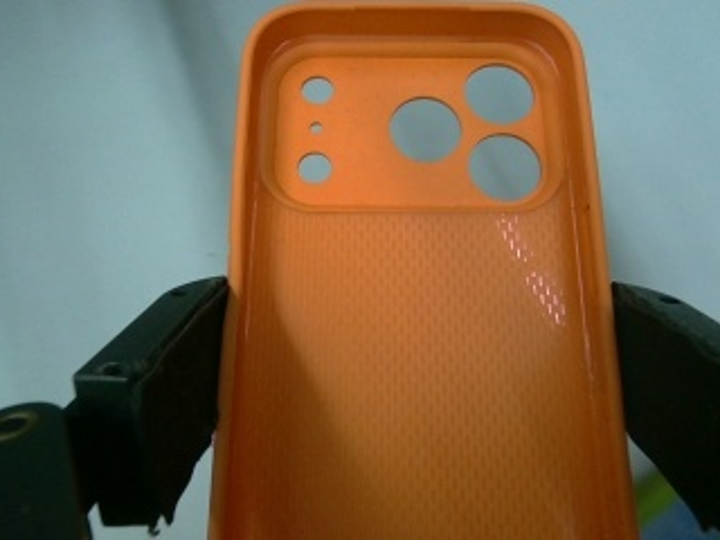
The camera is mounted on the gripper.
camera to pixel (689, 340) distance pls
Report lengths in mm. It's roughly 68 mm from the lens.
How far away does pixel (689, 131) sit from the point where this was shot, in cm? Pixel (689, 131) sits about 19.4 cm away.
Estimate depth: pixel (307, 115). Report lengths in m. Close to 0.101 m.
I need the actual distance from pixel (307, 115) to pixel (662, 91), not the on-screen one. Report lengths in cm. Straight line: 17.4 cm.
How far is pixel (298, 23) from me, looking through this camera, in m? Roughly 0.098 m from the viewpoint.
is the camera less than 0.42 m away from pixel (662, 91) yes
